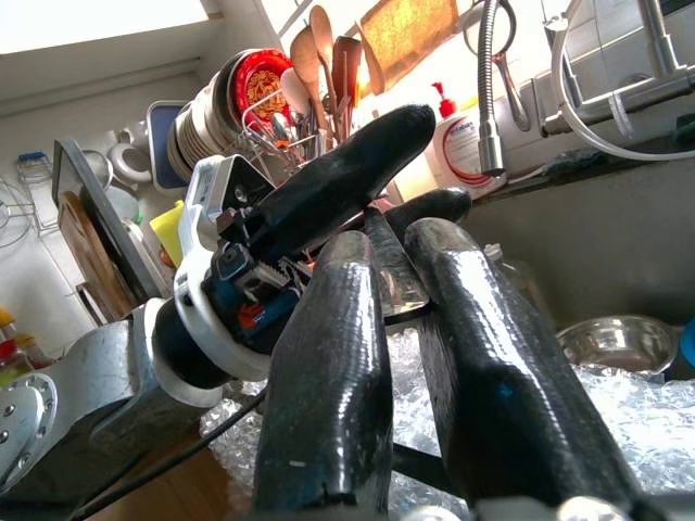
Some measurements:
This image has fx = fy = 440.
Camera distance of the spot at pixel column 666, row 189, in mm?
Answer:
459 millimetres
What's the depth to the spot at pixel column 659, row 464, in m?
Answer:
0.123 metres
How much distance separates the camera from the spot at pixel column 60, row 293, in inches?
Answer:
36.2 inches
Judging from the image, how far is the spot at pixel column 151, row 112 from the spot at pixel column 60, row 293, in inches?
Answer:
17.3 inches
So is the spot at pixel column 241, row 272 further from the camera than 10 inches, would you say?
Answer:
No
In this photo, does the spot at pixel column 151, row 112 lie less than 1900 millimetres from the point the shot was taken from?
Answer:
Yes
